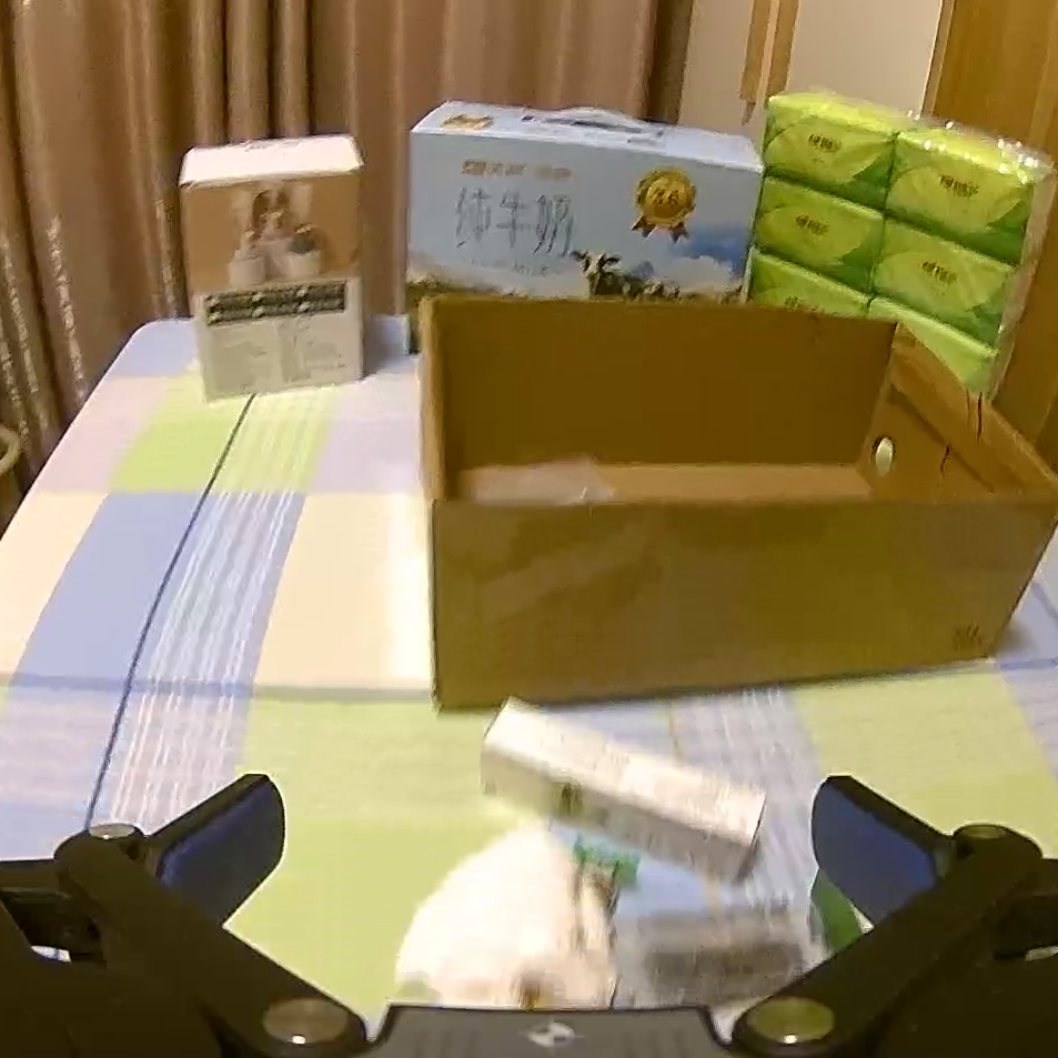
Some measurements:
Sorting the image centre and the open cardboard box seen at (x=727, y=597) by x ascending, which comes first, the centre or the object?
The centre

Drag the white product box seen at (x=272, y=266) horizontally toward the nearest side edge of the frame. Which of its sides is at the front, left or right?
Left

